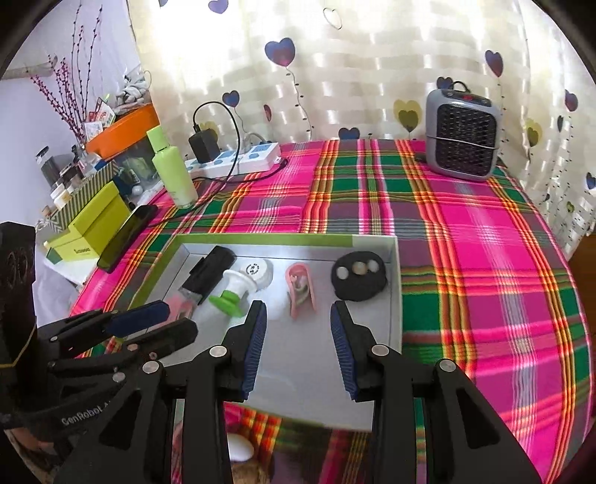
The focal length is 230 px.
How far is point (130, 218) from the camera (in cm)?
37.3
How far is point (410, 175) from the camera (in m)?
0.30
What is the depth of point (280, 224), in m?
0.27
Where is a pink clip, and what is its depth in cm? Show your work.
Position in the image: (298, 279)
Edge pixels: (288, 291), (312, 288)
Size in pixels = sqrt((312 - 288)^2 + (291 - 288)^2) = 24 px
Physical size ≈ 2.0 cm
Distance = focal length * physical size / size in pixels = 230 * 2.0 / 24 = 19.2 cm
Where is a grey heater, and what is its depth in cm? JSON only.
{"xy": [462, 121], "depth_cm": 20.7}
